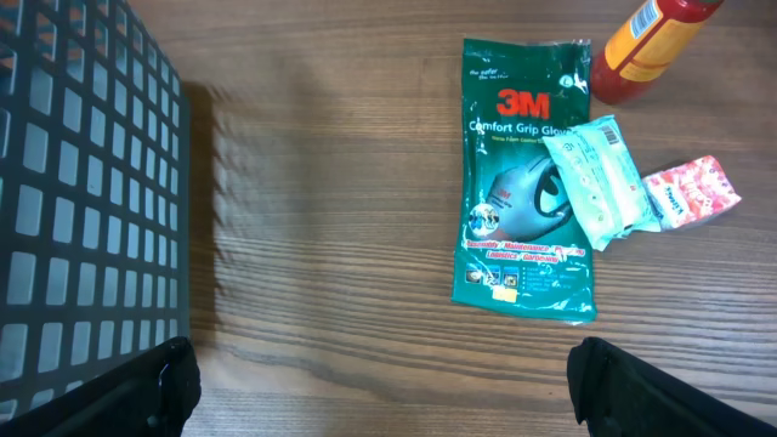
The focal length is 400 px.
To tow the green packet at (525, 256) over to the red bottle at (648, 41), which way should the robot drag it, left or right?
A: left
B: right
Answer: B: right
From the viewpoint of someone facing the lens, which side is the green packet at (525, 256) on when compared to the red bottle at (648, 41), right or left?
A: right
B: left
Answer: A: right
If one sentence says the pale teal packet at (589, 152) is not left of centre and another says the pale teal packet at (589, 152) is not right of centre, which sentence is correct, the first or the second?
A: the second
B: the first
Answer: B: the first
